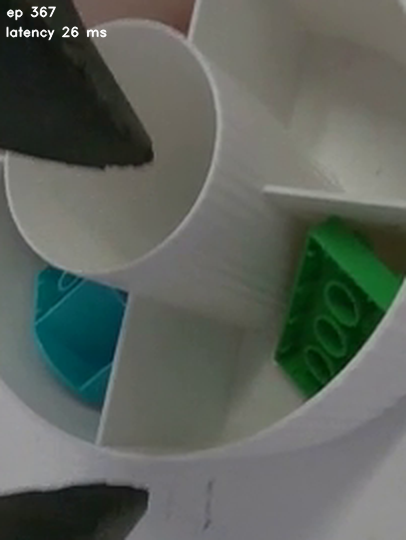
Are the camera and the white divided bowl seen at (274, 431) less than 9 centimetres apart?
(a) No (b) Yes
a
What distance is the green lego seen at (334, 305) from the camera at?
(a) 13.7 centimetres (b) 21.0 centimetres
b
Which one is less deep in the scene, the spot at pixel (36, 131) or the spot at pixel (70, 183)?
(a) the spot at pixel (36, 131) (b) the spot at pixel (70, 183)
a
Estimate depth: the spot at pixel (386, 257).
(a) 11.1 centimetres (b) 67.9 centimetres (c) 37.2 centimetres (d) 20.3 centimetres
d
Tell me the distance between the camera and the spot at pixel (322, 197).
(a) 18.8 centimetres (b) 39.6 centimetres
a
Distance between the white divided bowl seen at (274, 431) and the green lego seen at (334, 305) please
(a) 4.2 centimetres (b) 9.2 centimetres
a
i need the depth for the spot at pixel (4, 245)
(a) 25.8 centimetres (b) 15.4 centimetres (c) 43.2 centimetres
a
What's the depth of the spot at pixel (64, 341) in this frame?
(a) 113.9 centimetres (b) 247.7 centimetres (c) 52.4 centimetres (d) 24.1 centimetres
d
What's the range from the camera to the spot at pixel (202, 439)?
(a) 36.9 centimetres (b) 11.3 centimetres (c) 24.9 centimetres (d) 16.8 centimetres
c
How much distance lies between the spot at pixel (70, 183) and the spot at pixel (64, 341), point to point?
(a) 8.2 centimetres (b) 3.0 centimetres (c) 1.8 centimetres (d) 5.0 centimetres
d
